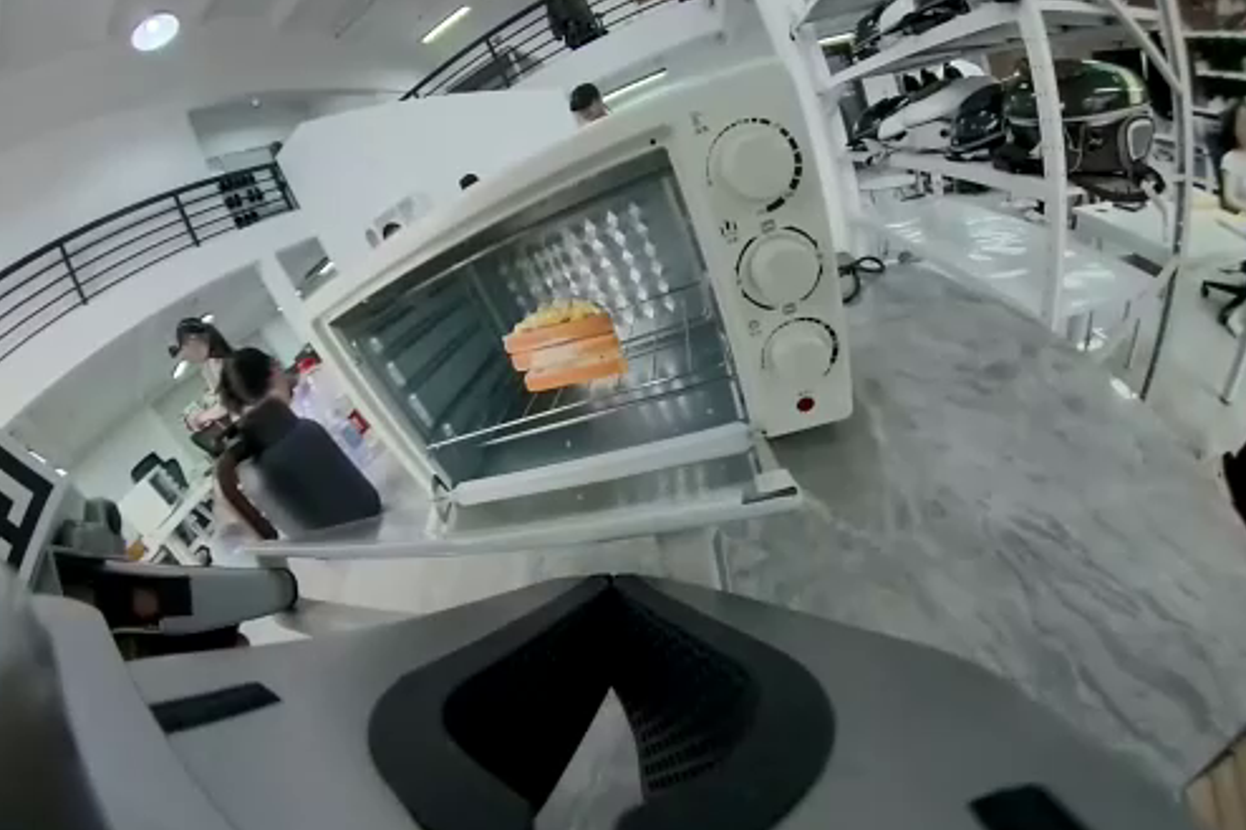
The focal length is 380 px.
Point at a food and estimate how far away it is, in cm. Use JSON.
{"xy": [566, 349], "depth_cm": 32.8}
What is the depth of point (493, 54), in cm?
387.6
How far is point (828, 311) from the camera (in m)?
0.23
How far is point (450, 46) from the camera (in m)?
4.08
